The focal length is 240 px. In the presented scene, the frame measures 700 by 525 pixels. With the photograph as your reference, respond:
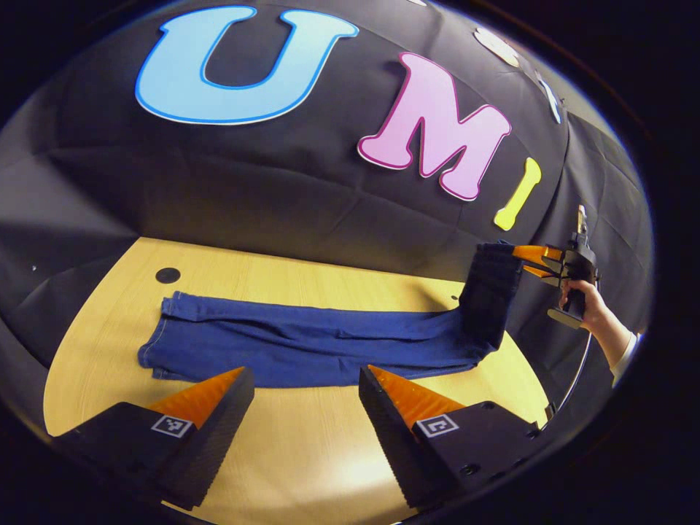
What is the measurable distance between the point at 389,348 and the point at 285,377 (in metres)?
0.22

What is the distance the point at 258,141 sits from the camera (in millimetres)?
296

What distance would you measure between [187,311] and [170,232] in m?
0.23

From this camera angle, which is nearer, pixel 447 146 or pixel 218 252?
pixel 447 146

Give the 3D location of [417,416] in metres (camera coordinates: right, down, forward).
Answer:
(0.035, 0.078, 0.081)

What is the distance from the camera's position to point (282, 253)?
0.55 metres

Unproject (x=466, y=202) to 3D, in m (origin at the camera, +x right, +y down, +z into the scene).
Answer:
(0.295, -0.166, 0.514)

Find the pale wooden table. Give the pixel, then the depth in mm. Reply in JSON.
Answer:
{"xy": [292, 437], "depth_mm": 221}

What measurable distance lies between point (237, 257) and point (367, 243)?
0.32 meters

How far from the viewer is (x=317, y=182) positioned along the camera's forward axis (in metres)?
0.39

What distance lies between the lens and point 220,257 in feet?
1.60

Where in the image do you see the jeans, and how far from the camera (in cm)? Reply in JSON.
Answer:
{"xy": [292, 343], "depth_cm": 36.0}

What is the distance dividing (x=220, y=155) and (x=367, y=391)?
40.0cm

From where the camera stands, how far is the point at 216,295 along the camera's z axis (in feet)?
1.31

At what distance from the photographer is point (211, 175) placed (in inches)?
12.75

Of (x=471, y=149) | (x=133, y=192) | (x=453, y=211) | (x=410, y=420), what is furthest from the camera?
(x=453, y=211)

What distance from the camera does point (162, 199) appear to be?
330mm

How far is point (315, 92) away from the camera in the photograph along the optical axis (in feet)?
0.83

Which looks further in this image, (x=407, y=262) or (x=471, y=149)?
(x=407, y=262)
